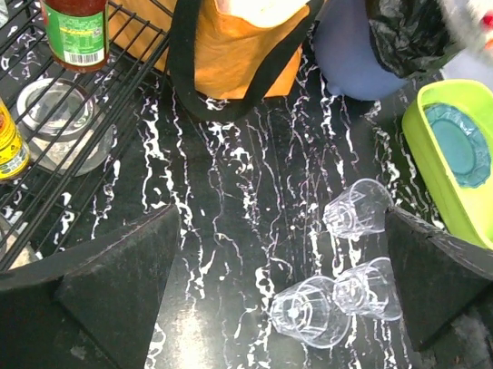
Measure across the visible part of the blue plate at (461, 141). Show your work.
Real size ≈ 19.8 cm
Edge pixels: (443, 104), (482, 183)
Size in pixels = √((482 - 443)² + (183 - 104)²) = 88 px
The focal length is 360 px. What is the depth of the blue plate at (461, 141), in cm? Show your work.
Distance from the camera = focal length · real size / size in pixels = 360 · 19.8 / 88 = 81.0 cm
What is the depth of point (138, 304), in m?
0.11
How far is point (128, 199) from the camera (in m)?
0.47
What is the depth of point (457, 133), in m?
0.82
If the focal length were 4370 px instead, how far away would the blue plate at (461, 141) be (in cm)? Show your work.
Distance from the camera = focal length · real size / size in pixels = 4370 · 19.8 / 88 = 983.2 cm
